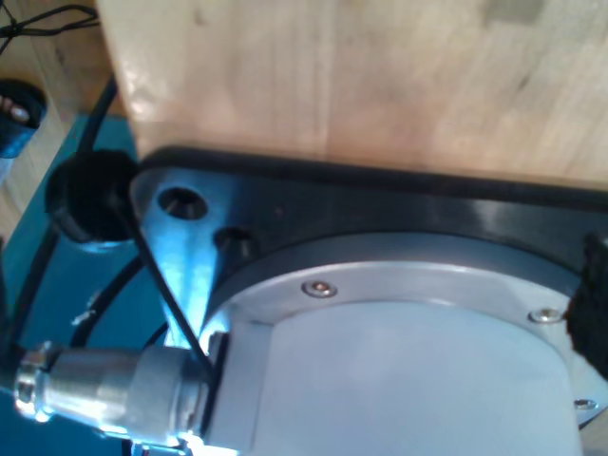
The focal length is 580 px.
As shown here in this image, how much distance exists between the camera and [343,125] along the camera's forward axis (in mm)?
123

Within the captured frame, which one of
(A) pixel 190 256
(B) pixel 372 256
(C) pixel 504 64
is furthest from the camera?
(A) pixel 190 256

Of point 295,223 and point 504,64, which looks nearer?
point 504,64

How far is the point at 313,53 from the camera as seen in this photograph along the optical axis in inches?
4.31

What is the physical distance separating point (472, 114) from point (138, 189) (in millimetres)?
80

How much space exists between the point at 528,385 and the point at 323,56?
84mm

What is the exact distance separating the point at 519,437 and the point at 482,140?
62mm

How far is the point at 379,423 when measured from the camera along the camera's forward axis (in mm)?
117

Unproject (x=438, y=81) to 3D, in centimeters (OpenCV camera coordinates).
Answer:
(2.6, -2.9, 11.1)

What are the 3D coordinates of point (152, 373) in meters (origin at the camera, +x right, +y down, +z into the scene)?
(-0.038, 0.036, 0.149)

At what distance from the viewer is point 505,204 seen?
0.13 metres

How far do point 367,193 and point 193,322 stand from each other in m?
0.08

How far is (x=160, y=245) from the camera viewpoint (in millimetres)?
160

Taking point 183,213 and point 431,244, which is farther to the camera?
point 183,213

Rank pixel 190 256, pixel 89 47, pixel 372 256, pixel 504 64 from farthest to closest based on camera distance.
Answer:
pixel 89 47
pixel 190 256
pixel 372 256
pixel 504 64

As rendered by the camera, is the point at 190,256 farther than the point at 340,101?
Yes

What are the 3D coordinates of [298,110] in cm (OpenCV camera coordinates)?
(-0.1, -2.5, 12.1)

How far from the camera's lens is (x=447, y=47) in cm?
10.5

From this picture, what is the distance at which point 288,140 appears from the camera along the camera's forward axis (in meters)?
0.13

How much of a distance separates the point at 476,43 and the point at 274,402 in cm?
8.6

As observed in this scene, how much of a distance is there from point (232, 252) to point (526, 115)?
7.8 centimetres

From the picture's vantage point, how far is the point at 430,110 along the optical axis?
117 mm

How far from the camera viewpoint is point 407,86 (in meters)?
0.11
